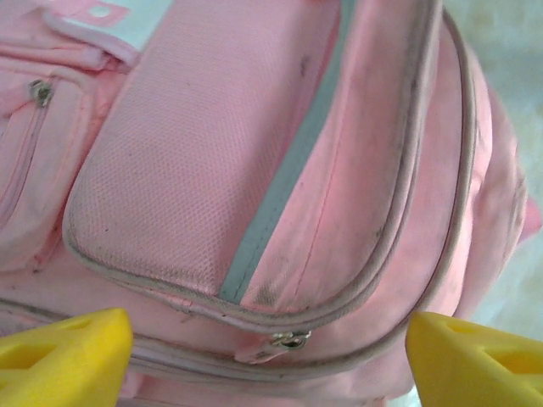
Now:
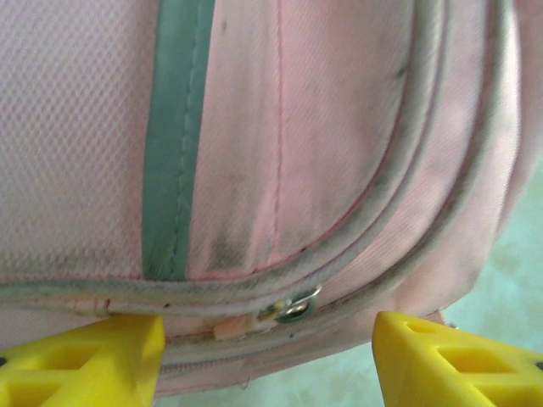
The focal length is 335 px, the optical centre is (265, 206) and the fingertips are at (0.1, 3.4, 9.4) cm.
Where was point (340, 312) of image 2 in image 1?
[318, 370]
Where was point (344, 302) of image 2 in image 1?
[322, 363]
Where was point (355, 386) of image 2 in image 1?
out of view
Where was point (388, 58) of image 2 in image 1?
[375, 224]
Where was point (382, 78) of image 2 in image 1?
[370, 232]
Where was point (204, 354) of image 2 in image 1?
[219, 369]
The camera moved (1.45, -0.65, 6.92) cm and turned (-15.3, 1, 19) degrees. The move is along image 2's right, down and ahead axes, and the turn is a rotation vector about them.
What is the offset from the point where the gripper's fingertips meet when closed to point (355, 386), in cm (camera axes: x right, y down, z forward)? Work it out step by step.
Same point in image 1: out of view, so can't triangulate
Depth ≈ 17.6 cm
Right of the camera = (x - centre x) × depth / focal length = (355 - 265) × 17.6 / 335 = 4.7 cm
Down from the camera = (y - centre y) × depth / focal length = (386 - 206) × 17.6 / 335 = 9.5 cm
From the fingertips = (right, down, depth) - fingertips = (4.7, 9.5, 17.6) - (0.1, 3.4, 9.4) = (4.6, 6.1, 8.2) cm
If I closed now, would that point be between the fingertips? no
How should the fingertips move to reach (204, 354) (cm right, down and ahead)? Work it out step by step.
Same point in image 1: (219, 369)
Lens distortion: small
With the camera's turn undone = (219, 369) rotated by (15.3, -1, -19) degrees = (254, 277)
Parallax in y = 277 - 354 = -77 px
Pixels from centre = 277 - 206 = 71 px
Depth = (focal length × move down - pixels from centre × move ahead) / parallax = (335 × (-0.65) - 71 × 6.92) / (-77) = (-217.75 - 491.32) / (-77) = -709.07 / (-77) = 9.2 cm
Right of the camera = (x - centre x) × depth / focal length = (204 - 265) × 9.2 / 335 = -1.7 cm
Down from the camera = (y - centre y) × depth / focal length = (354 - 206) × 9.2 / 335 = 4.1 cm
From the fingertips = (right, down, depth) - fingertips = (-1.7, 4.1, 9.2) - (0.1, 3.4, 9.4) = (-1.8, 0.7, -0.2) cm
If I closed now, would that point be between the fingertips? yes
